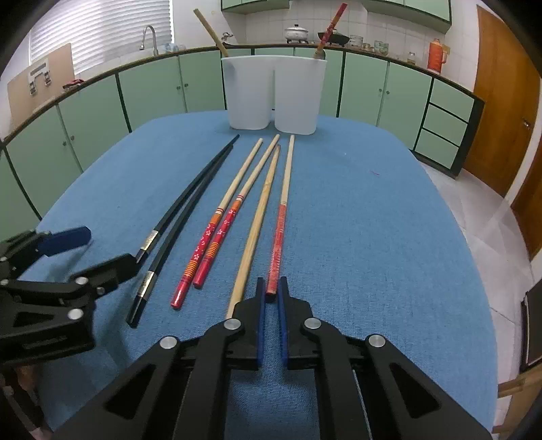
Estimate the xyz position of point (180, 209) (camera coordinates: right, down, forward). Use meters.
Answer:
(-0.082, -0.019, 0.175)

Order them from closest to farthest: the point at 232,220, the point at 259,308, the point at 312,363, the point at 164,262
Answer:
the point at 312,363, the point at 259,308, the point at 164,262, the point at 232,220

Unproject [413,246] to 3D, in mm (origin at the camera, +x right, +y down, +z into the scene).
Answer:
(120, 13, 145)

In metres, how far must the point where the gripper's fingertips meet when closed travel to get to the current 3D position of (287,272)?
0.014

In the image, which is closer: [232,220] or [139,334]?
[139,334]

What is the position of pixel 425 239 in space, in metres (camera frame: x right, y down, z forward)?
(0.139, 0.008, 0.149)

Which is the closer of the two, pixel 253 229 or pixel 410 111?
pixel 253 229

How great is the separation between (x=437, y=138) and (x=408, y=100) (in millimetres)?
375

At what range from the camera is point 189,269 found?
0.418 feet

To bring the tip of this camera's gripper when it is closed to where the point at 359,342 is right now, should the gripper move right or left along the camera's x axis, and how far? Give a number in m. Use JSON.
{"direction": "right", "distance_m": 0.034}

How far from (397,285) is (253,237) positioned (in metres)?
0.108

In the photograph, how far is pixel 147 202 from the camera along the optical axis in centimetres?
18.3

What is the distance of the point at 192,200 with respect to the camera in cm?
17.7

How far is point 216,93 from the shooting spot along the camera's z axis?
4.904 feet

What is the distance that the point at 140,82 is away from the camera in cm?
91.0

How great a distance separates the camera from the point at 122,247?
5.66 inches

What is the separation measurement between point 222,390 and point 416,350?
0.117 meters

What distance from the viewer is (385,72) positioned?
41.67 inches

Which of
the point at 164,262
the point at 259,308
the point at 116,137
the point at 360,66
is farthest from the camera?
the point at 360,66

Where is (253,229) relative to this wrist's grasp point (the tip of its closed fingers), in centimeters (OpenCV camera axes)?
(-1.3, -3.7, 2.0)

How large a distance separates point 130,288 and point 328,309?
135 millimetres

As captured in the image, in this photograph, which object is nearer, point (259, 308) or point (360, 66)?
point (259, 308)

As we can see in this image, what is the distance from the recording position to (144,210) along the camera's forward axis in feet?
0.574

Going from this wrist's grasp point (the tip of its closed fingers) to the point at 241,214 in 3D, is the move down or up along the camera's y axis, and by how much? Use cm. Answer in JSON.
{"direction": "up", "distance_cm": 5.0}

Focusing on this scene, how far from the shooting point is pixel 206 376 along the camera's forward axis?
0.161 ft

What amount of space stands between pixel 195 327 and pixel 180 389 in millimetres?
56

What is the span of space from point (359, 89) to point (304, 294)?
1800mm
